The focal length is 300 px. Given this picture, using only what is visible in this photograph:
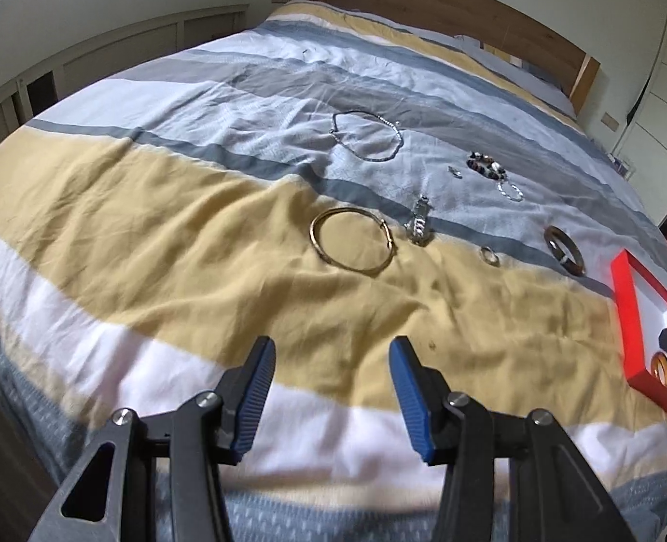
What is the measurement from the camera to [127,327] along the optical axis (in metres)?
0.15

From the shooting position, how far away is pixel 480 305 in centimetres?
21.0

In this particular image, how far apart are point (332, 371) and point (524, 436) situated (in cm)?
12.4

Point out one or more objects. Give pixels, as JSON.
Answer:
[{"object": "beaded bracelet", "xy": [484, 165]}, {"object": "brown bangle", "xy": [563, 254]}, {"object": "thin gold bangle", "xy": [338, 263]}, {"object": "silver ring bracelet", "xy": [510, 190]}, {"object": "chain necklace", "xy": [368, 135]}, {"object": "small ring", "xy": [489, 257]}]

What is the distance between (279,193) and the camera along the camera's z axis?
0.24 meters

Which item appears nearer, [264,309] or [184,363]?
[184,363]

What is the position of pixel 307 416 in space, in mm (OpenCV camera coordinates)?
(-14, 80, 149)

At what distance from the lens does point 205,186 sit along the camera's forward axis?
238 mm

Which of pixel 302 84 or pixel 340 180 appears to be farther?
pixel 302 84

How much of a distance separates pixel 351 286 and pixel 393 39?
4.365 ft

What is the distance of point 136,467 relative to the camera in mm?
50

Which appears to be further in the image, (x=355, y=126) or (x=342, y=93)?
(x=342, y=93)

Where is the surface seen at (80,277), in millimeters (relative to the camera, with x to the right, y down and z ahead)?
(-193, 6, 165)

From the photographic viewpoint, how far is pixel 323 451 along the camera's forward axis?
5.39 inches

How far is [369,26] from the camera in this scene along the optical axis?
1.02 m

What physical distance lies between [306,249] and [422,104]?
0.45 m

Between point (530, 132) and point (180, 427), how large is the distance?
872 millimetres

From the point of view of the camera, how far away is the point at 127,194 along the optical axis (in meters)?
0.22
